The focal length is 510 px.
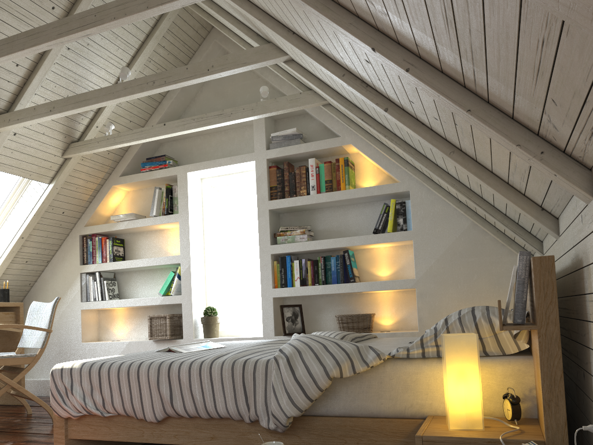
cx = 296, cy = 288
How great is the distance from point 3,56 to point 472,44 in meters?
2.37

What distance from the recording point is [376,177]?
3.69 m

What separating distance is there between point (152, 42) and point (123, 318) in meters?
2.26

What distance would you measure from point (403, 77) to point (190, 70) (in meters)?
1.86

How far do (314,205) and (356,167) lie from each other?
0.42 metres

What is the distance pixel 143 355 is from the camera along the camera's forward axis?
7.14ft

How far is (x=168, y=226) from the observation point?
424 centimetres

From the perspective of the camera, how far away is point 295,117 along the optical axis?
3943mm

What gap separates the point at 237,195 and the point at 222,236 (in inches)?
14.6

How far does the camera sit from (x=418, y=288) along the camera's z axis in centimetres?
336

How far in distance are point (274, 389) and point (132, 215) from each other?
3.02 metres

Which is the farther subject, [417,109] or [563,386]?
[417,109]

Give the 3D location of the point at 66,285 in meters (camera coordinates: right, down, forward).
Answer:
(-2.03, -0.03, 4.49)

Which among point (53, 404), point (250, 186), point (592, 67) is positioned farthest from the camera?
point (250, 186)

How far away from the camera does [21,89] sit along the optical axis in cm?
325

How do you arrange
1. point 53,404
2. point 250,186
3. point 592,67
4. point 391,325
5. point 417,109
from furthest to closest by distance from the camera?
point 250,186
point 391,325
point 53,404
point 417,109
point 592,67

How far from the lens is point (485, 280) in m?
3.21

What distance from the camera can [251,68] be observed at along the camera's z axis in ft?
8.59

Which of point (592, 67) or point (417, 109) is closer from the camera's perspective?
point (592, 67)

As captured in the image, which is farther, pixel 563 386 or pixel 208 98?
pixel 208 98

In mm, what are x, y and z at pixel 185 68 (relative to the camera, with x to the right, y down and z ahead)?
(-598, -1183, 2732)

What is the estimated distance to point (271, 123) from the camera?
3926mm

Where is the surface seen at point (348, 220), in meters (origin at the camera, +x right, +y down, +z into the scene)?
(0.38, -0.50, 3.76)
